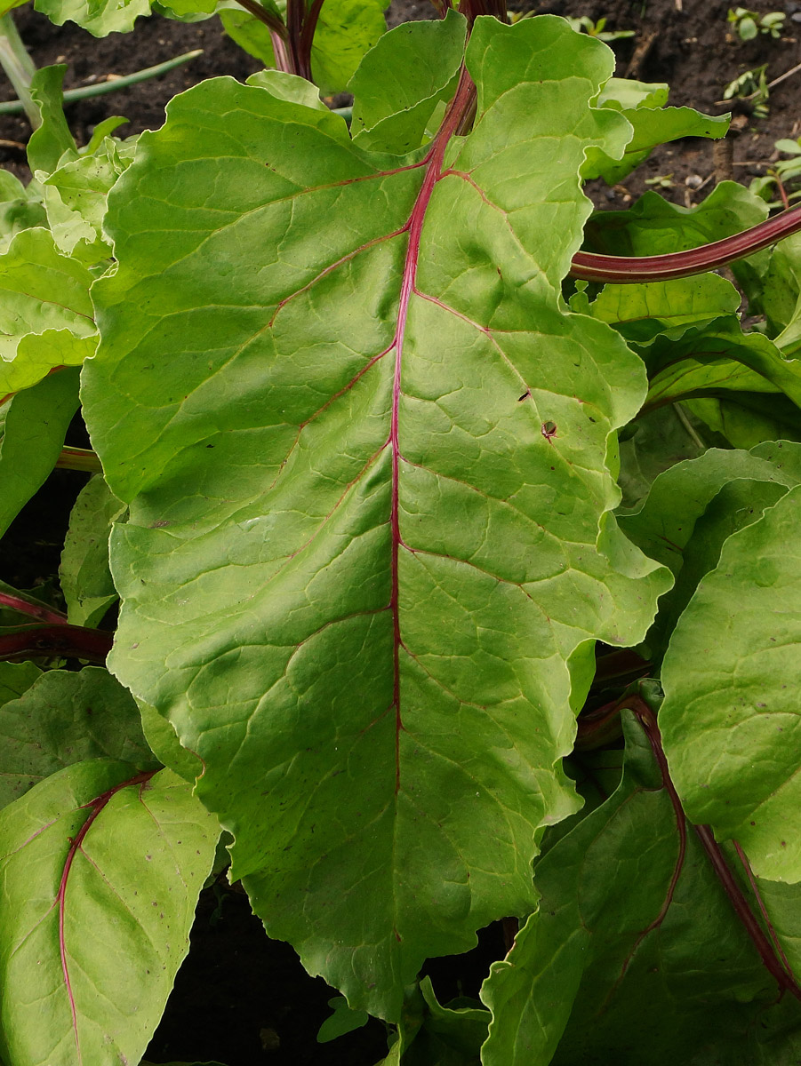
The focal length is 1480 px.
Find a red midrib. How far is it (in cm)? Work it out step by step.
Pixel: (398, 369)
Opposite edges: (398, 790), (462, 75)
Span in pixels = sqrt((462 - 398)^2 + (790 - 75)^2) = 718 px
True span: about 16.1 cm
Depth = focal length * true span / span in pixels = 1480 * 16.1 / 718 = 33.2 cm
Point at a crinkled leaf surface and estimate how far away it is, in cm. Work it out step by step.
Pixel: (368, 496)
Opposite edges: (375, 1011), (473, 33)
Span in pixels = sqrt((473 - 375)^2 + (1011 - 33)^2) = 983 px
True span: about 20.7 cm
Depth = focal length * true span / span in pixels = 1480 * 20.7 / 983 = 31.2 cm
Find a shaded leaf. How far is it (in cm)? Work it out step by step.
Pixel: (89, 554)
Opposite edges: (82, 624), (96, 474)
Span in pixels = sqrt((96 - 82)^2 + (624 - 474)^2) = 151 px
True span: about 4.3 cm
Depth = focal length * true span / span in pixels = 1480 * 4.3 / 151 = 42.1 cm
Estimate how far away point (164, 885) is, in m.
0.344
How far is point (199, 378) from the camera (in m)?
0.316
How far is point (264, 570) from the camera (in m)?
0.311
